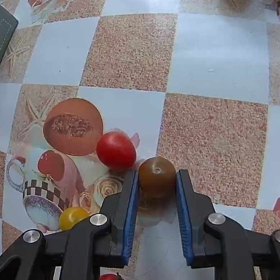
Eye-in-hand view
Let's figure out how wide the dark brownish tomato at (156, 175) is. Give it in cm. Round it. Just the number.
2
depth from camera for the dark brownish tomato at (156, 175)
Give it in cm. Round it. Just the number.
11
